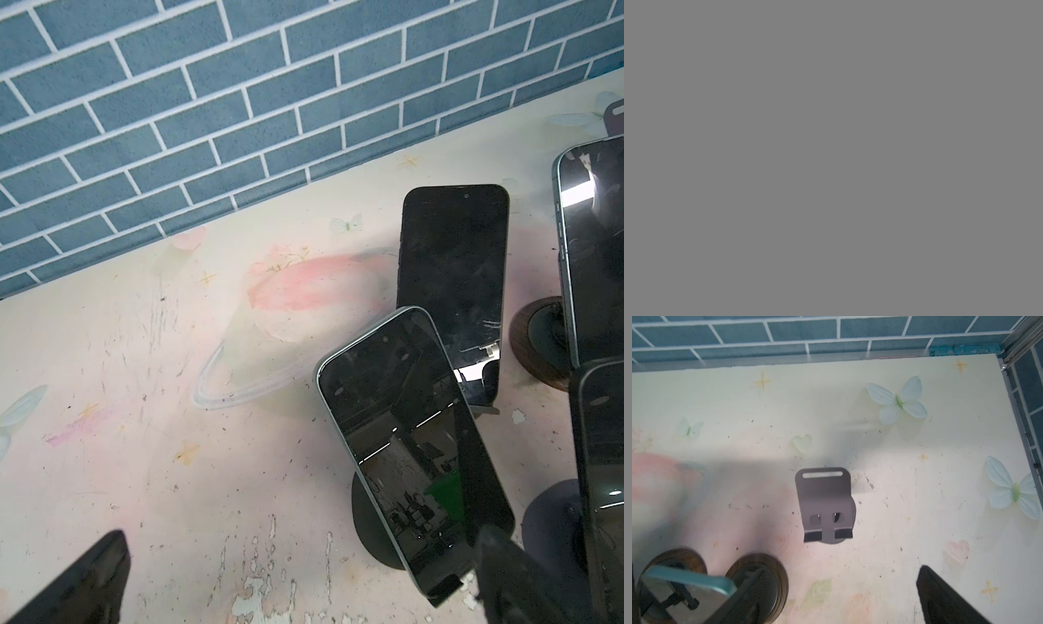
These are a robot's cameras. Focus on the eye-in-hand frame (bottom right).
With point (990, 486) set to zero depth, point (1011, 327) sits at 50 mm.
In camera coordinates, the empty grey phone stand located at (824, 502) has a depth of 198 mm.
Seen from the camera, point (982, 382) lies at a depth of 337 mm.
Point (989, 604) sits 247 mm from the camera.
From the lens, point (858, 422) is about 315 mm away.
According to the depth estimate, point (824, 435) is 308 mm from the camera.
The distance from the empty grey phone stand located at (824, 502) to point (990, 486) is 289 mm.
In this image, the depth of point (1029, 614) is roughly 244 mm.
